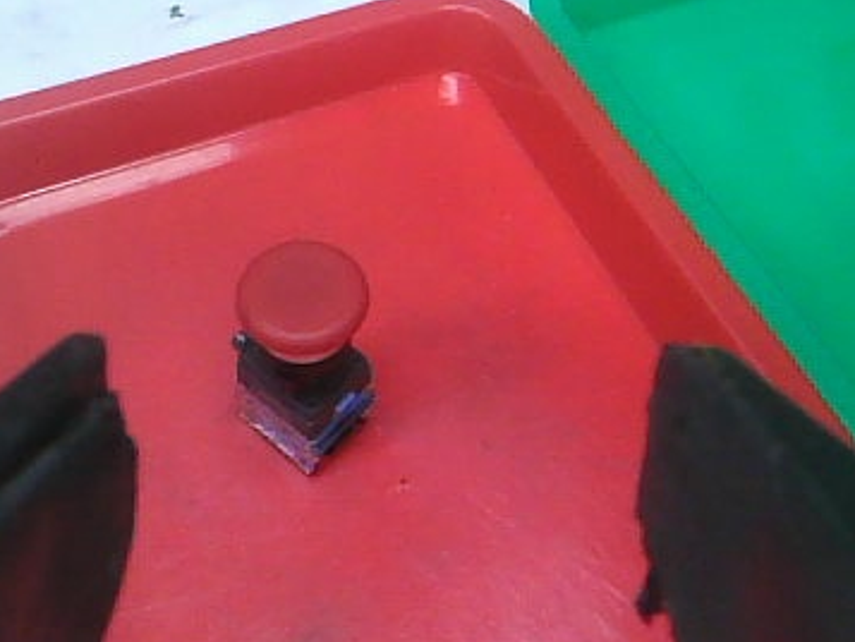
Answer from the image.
What would you say the width of the red cap is? Report lengths in meters. No need to be exact. roughly 0.04 meters
If I'm looking through this camera, how far away is the red tray? Report lengths in meters. No need to be exact. roughly 0.36 meters
How far away does the red cap sit from the point where this was shot? Report lengths in meters. No need to be exact. roughly 0.33 meters
